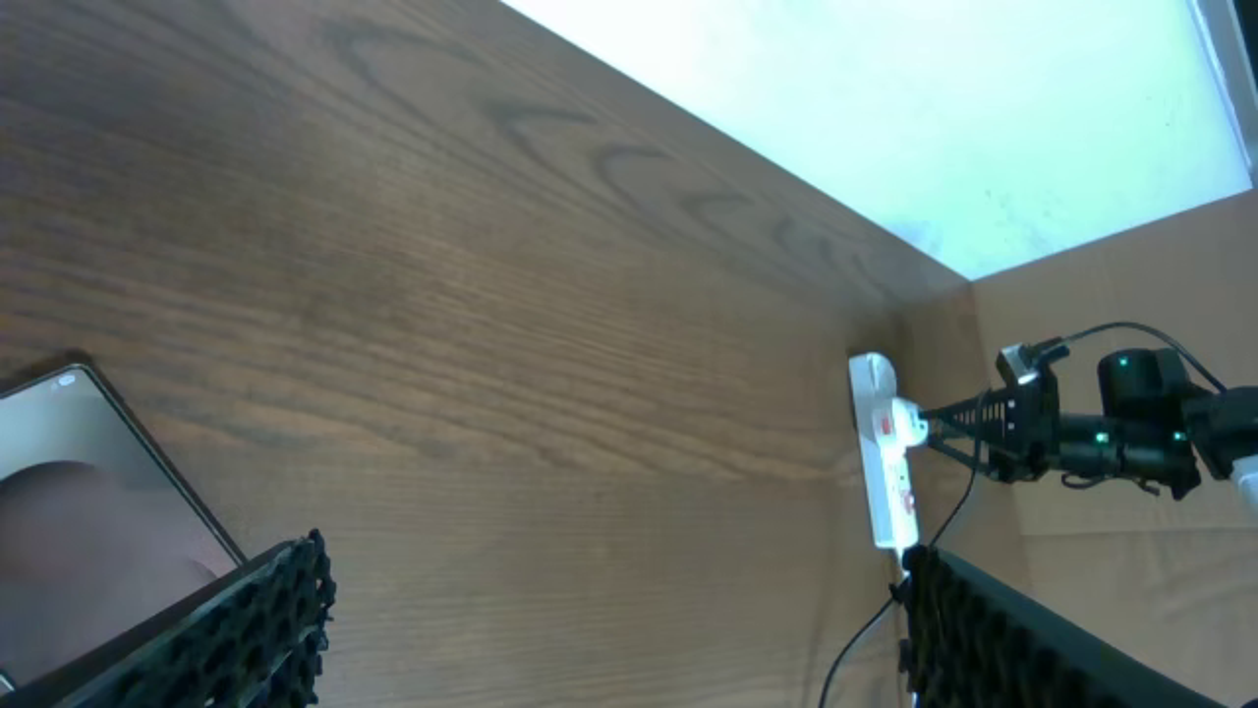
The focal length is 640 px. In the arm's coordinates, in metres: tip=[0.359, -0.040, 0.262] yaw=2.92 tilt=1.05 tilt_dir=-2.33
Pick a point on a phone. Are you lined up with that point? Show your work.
Phone: at (114, 543)
Going straight down, the gripper lands at: (221, 595)
Error right in the picture ≈ -0.043 m
Error up in the picture ≈ 0.018 m
Picture right, in the arm's axes = (cos(yaw), sin(yaw)) = (cos(2.92), sin(2.92)) = (-0.976, 0.220)
Picture up, in the arm's axes = (-sin(yaw), cos(yaw)) = (-0.220, -0.976)
Move = error right · picture right + error up · picture up = -0.043 · (-0.976, 0.220) + 0.018 · (-0.220, -0.976) = (0.038, -0.027) m
New position = tip + move = (0.359, -0.040) + (0.038, -0.027) = (0.397, -0.067) m
Length of the move = √(0.038² + (-0.027)²) = 0.047 m
Lined up (within 0.02 m)? 0.047 ≥ 0.02, so no
